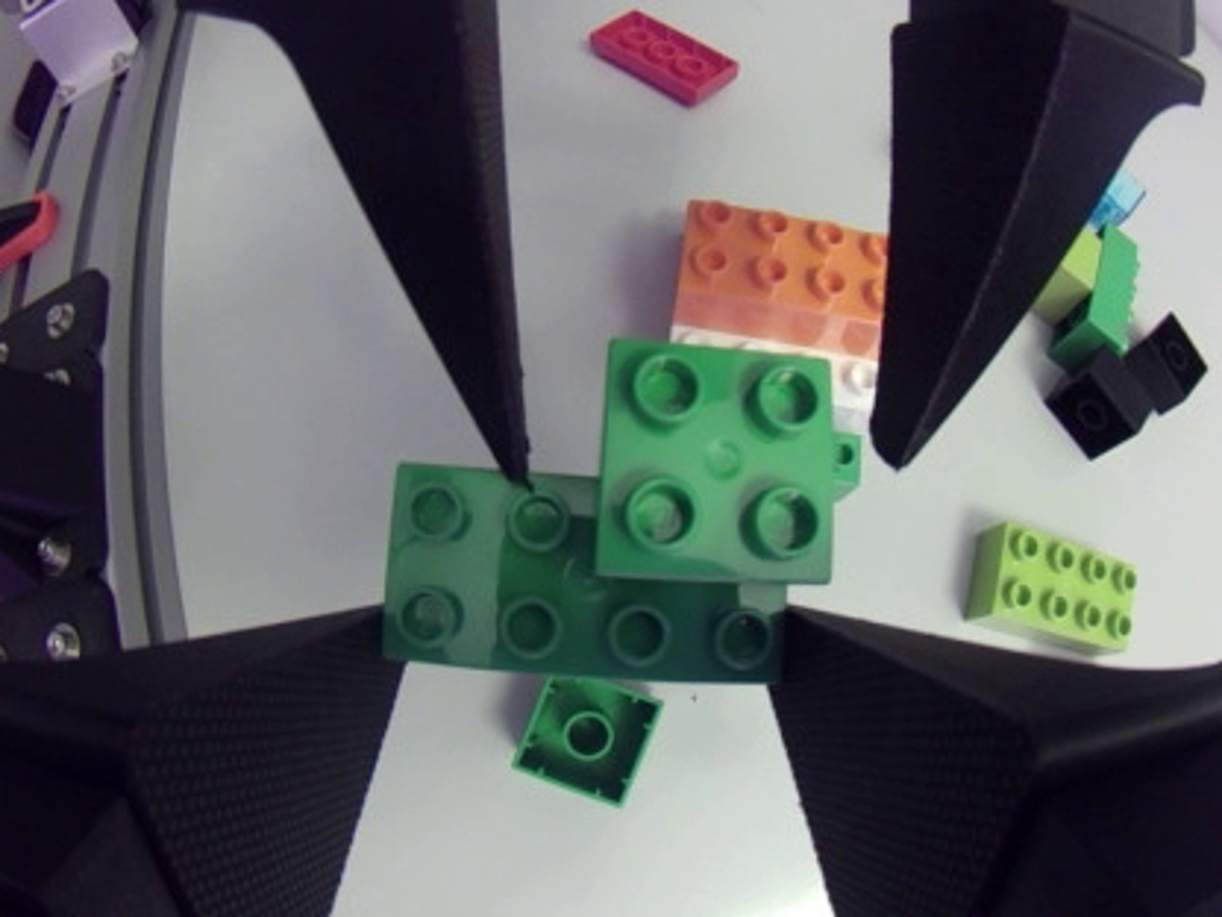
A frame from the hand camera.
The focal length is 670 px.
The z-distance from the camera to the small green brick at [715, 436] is 95mm.
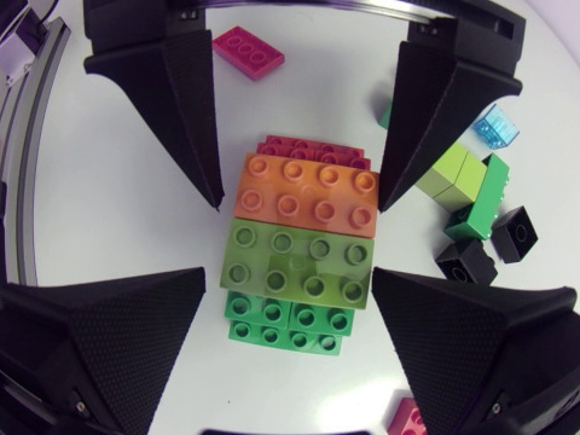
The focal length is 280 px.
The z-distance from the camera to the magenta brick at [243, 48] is 204mm.
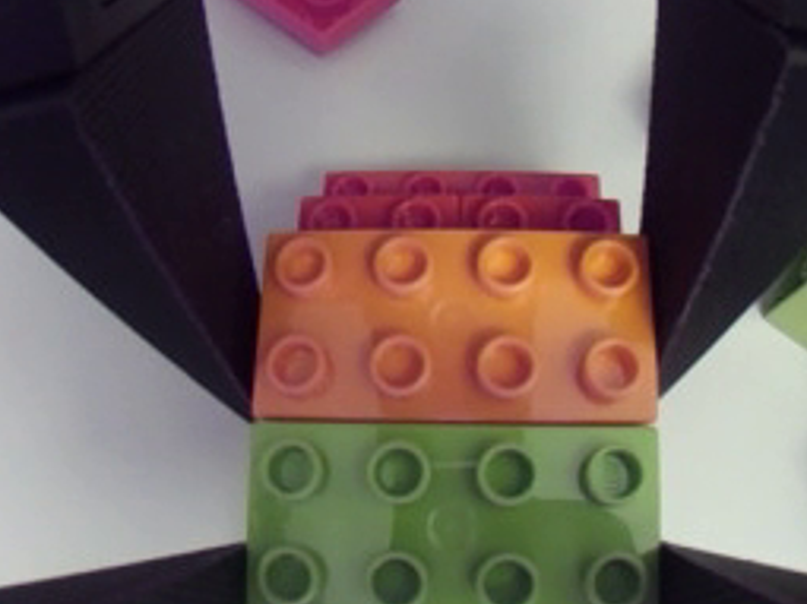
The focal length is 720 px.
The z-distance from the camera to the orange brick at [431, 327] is 123mm.
